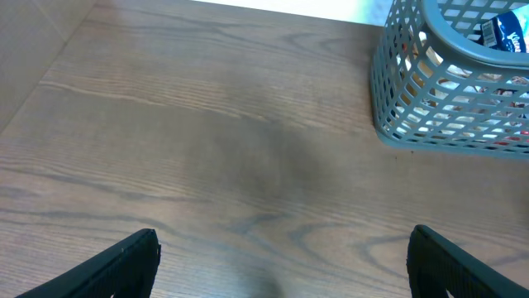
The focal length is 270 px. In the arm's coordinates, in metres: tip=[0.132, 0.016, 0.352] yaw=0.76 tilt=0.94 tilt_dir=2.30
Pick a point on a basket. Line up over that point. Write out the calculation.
Basket: pixel (438, 115)
Going straight down, the gripper lands at: (255, 280)
Gap right in the image: about 0.282 m
Gap up in the image: about 0.233 m
Image right, in the arm's axes = (cos(yaw), sin(yaw)) = (cos(0.76), sin(0.76)) = (0.725, 0.689)
Image up, in the arm's axes = (-sin(yaw), cos(yaw)) = (-0.689, 0.725)
Move = gap right * image right + gap up * image up = 0.282 * (0.725, 0.689) + 0.233 * (-0.689, 0.725) = (0.044, 0.363) m
Target = tip + move = (0.132, 0.016) + (0.044, 0.363) = (0.176, 0.379) m
Length of the move = sqrt(0.044^2 + 0.363^2) = 0.366 m
Lined up before moving (within 0.02 m)? 0.366 >= 0.02, so no
